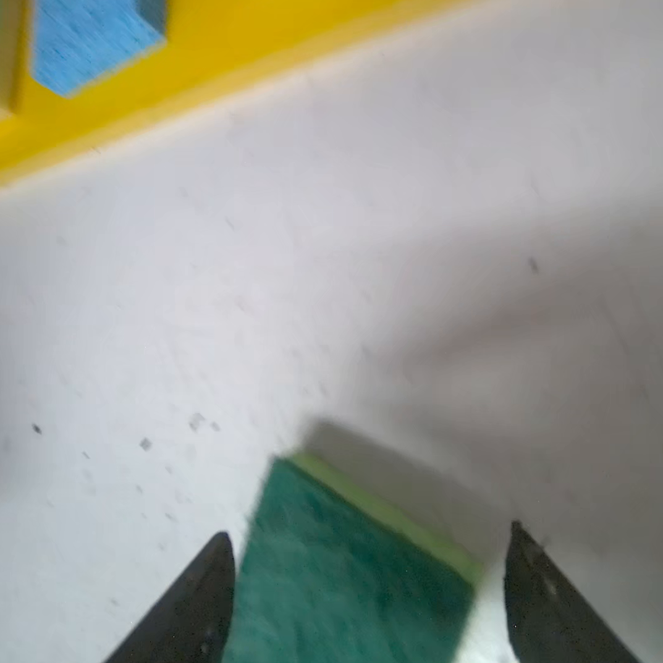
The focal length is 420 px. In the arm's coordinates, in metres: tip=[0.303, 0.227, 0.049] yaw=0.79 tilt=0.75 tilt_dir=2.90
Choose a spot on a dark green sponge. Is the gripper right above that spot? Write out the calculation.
Dark green sponge: at (351, 579)
Spot straight below the gripper: (409, 516)
Error right in the image ≈ -0.015 m
Error up in the image ≈ -0.015 m
Image right, in the arm's axes = (cos(yaw), sin(yaw)) = (cos(0.79), sin(0.79)) = (0.704, 0.710)
Image up, in the arm's axes = (-sin(yaw), cos(yaw)) = (-0.710, 0.704)
Move = error right * image right + error up * image up = -0.015 * (0.704, 0.710) + (-0.015) * (-0.710, 0.704) = (0.000, -0.021) m
Goal = tip + move = (0.303, 0.227) + (0.000, -0.021) = (0.303, 0.206) m
Length of the move = sqrt(0.000^2 + (-0.021)^2) = 0.021 m
Lined up (within 0.02 m)? 0.021 >= 0.02, so no
